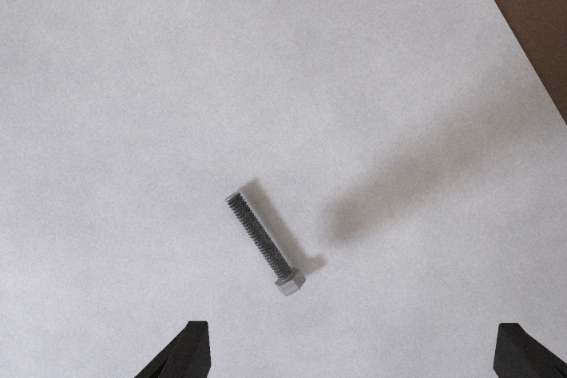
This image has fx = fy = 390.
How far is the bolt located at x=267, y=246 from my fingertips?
That's about 44 mm.
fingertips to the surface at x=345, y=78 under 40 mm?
No.
